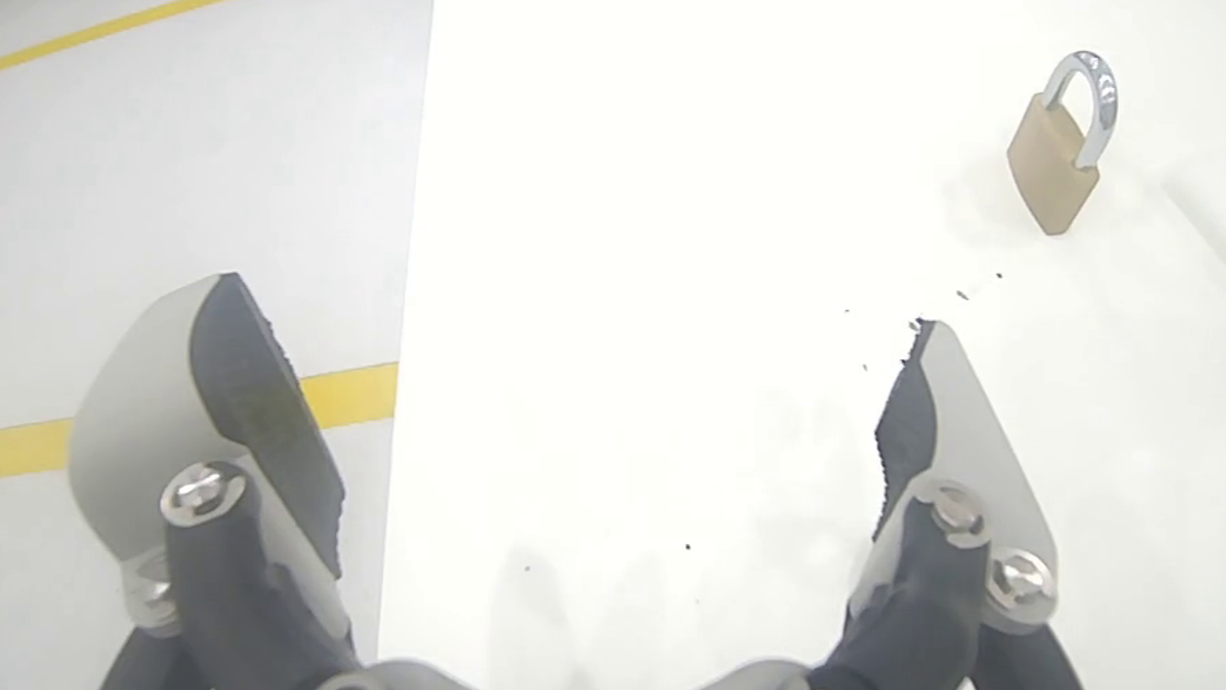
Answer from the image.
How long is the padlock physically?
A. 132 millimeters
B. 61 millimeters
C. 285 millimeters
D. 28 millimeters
B.
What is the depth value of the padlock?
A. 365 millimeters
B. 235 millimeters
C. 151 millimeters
B.
